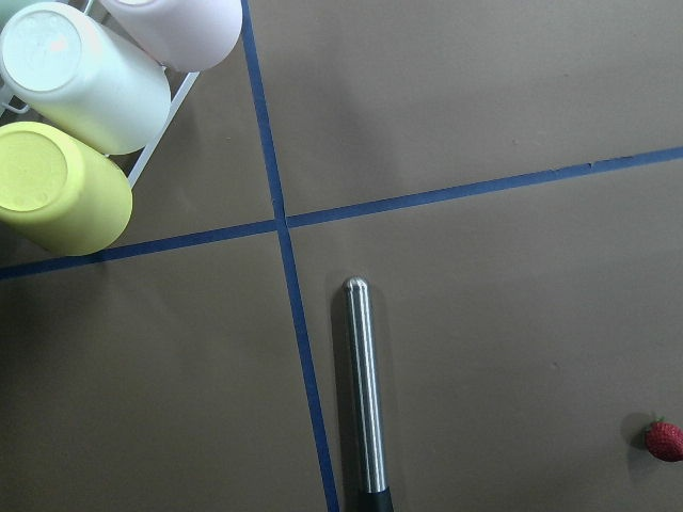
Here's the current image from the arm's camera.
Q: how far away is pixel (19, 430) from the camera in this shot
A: 417 mm.
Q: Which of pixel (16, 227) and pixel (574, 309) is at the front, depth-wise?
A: Pixel (16, 227).
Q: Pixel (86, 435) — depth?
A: 417 mm.
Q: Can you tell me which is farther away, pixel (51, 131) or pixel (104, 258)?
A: Pixel (104, 258).
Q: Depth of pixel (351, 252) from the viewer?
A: 418 mm.
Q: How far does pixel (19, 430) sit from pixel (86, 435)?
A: 57 mm.
